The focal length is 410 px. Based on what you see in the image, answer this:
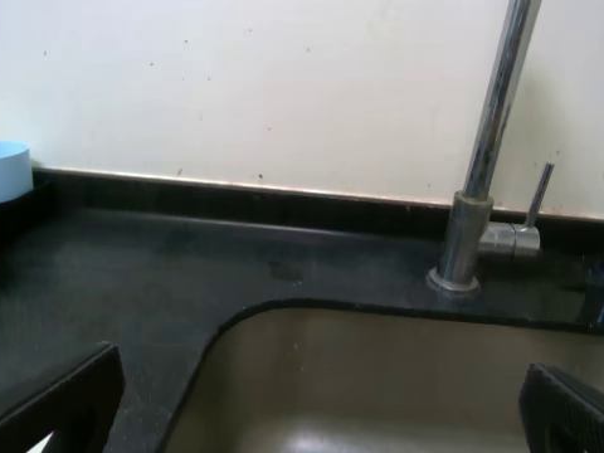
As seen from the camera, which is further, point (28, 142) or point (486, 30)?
point (28, 142)

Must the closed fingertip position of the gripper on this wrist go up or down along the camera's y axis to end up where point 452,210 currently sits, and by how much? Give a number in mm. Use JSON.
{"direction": "up", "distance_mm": 51}

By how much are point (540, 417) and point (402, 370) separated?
0.333 m

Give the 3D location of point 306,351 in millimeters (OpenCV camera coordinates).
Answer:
(5, 121, 398)

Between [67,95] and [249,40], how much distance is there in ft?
0.732

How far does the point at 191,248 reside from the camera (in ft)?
1.496

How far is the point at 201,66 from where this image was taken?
17.93 inches

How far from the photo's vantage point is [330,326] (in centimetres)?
38.8

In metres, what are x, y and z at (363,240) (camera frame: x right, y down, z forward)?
(0.072, 0.017, 0.484)

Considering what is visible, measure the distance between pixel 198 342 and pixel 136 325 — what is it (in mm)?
60

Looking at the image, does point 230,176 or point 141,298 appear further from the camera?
point 230,176

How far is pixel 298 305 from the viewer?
37.8cm

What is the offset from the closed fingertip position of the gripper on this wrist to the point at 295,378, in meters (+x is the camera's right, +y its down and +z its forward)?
(-0.012, 0.114, 0.309)

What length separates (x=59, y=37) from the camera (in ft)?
1.505

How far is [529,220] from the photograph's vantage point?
1.278 ft

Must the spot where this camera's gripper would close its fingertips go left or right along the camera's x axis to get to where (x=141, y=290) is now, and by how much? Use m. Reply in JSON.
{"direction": "left", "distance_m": 0.154}

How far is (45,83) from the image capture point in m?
0.482

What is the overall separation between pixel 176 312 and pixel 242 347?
0.064m

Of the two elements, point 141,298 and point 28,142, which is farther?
point 28,142

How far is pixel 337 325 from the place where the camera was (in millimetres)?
386

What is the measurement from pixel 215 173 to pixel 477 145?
0.298m

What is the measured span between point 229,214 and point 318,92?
0.179 metres

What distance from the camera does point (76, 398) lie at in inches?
3.18

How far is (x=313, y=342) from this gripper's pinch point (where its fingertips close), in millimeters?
308

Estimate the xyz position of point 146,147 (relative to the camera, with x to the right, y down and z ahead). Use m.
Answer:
(-0.185, -0.094, 0.501)
